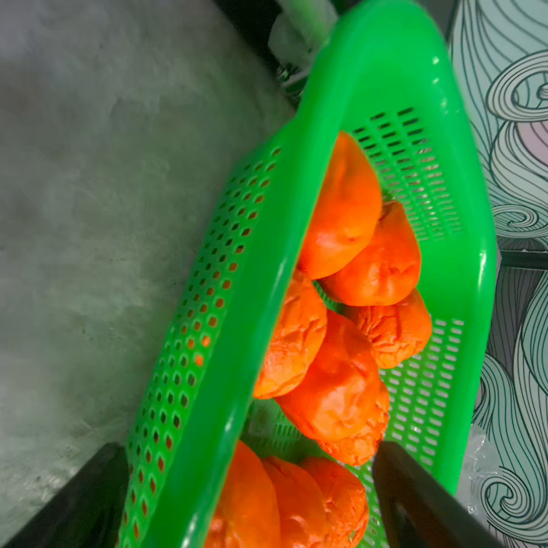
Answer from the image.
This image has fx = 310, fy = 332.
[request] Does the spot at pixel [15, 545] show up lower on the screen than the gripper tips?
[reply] Yes.
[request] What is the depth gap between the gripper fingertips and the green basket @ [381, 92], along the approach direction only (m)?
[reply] Still 0.107 meters.
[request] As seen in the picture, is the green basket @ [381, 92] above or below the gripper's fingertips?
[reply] In the picture, the green basket @ [381, 92] is above the gripper's fingertips.
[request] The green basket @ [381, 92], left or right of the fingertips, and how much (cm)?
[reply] Should be 6.3 centimeters to the right.
